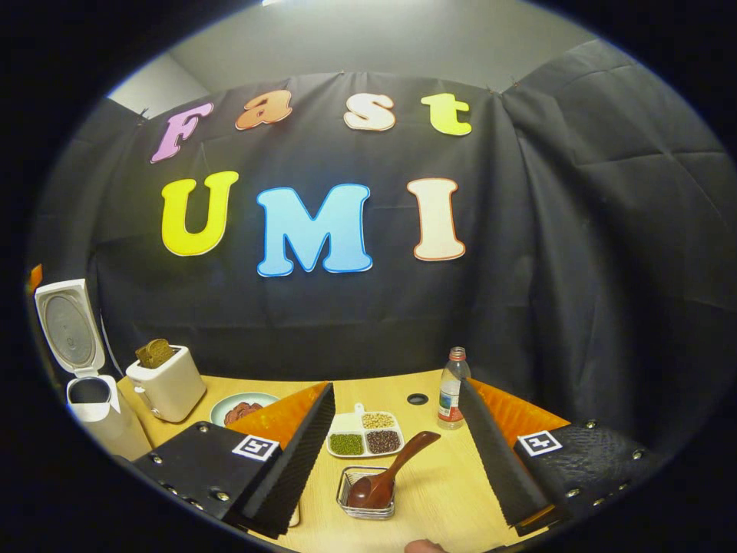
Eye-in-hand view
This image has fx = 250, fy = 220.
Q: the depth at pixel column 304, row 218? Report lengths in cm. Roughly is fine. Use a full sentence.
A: The range from the camera to pixel column 304, row 218 is 68 cm.
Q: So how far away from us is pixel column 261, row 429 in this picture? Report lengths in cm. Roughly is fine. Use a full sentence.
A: In camera coordinates, pixel column 261, row 429 has a depth of 8 cm.
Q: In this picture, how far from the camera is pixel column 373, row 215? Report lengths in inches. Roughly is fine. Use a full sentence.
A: Pixel column 373, row 215 lies at roughly 28 in from the camera.
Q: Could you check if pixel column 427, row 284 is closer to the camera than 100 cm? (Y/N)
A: Y
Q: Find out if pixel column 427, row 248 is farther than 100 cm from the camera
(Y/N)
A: N
